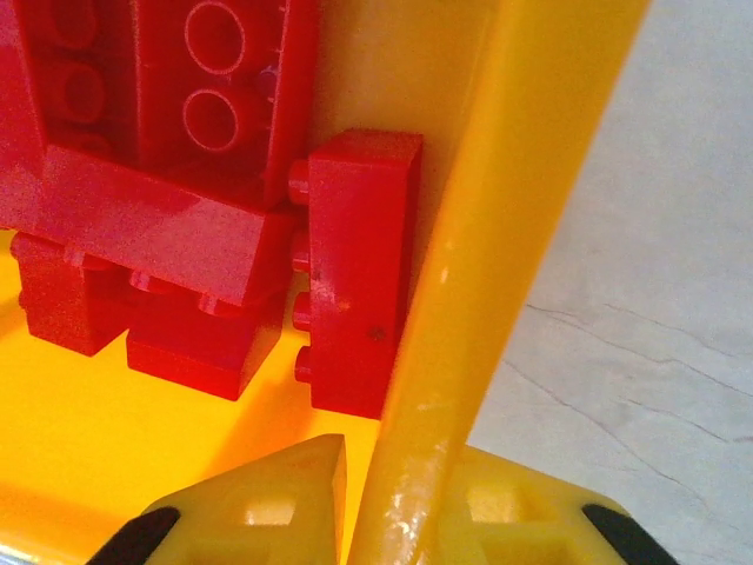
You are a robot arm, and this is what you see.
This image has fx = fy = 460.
Q1. is the red lego near x=357, y=183 less than 38mm across
(Y/N)
A1. Y.

Q2. The red lego near x=357, y=183 is fixed in place. Closer to the camera or farther from it: which way does the yellow bin near x=506, y=81 have to go to reach it?
A2. farther

Q3. Where the yellow bin near x=506, y=81 is the reference, is the red lego near x=357, y=183 right or left of it in the photo?
A3. left

